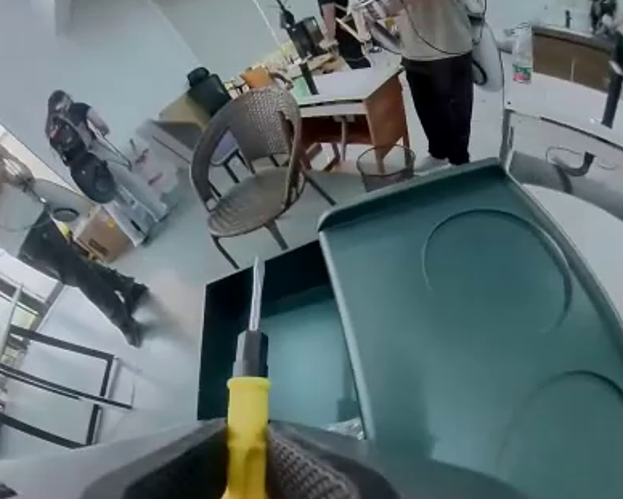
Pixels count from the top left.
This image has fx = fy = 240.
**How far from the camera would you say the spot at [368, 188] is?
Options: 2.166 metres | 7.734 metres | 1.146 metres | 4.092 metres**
1.146 metres

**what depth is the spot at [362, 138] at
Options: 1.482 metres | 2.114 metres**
1.482 metres

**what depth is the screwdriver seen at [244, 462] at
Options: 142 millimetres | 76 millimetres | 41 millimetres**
76 millimetres

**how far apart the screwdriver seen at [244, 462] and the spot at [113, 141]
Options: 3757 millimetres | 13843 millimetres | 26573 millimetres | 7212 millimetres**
3757 millimetres

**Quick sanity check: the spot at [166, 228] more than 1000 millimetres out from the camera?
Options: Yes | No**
Yes

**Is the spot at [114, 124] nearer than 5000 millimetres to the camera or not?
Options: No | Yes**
Yes

